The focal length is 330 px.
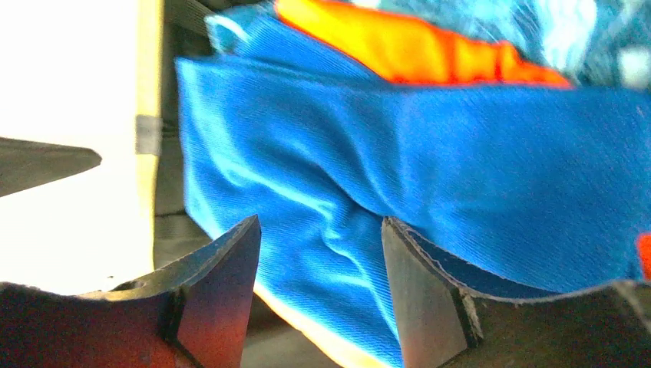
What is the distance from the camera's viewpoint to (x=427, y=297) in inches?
3.31

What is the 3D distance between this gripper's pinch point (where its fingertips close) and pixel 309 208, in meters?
0.055

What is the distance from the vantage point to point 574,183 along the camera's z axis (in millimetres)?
130

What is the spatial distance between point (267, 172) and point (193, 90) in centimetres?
8.3

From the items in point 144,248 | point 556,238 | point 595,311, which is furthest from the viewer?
point 144,248

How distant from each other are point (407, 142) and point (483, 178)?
0.040 metres

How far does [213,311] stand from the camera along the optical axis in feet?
0.279

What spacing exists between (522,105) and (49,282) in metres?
0.751

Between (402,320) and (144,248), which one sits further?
(144,248)

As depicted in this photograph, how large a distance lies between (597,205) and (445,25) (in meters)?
0.104

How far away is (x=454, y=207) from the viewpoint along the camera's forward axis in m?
0.152

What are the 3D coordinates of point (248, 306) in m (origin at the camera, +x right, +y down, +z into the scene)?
(-0.028, 0.045, 0.123)

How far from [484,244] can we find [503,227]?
0.036 ft

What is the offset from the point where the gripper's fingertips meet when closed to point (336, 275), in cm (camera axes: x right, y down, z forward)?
(0.9, 3.6, 4.3)

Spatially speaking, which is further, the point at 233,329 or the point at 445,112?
the point at 445,112

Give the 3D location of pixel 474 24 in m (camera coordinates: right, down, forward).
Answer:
(0.072, -0.077, 0.158)

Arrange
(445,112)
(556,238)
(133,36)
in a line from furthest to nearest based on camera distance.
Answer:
(133,36) > (445,112) > (556,238)

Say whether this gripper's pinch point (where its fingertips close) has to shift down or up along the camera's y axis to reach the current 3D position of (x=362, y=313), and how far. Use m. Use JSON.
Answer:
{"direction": "down", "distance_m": 0.053}

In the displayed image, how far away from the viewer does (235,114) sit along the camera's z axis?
0.205m

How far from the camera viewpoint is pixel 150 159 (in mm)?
258

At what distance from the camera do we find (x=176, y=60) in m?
0.252

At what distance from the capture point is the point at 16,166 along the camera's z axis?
17.2 centimetres

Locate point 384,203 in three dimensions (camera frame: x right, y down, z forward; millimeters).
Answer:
(33, 10, 179)

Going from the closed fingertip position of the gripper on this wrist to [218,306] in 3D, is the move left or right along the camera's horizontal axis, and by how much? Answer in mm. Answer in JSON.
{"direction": "left", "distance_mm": 27}

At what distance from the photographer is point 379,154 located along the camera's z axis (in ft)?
0.583

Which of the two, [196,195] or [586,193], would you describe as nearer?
[586,193]

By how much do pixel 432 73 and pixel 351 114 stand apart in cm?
4.6
